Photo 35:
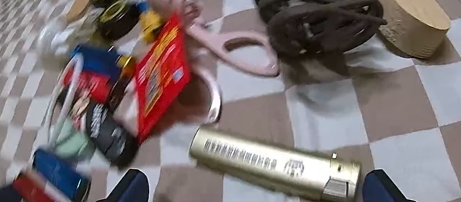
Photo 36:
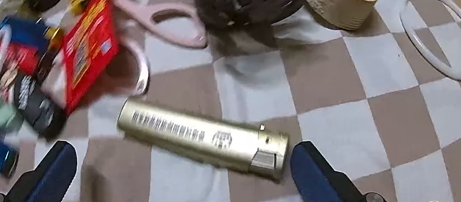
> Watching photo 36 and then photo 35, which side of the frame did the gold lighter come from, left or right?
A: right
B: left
B
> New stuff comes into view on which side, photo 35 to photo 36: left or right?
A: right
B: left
A
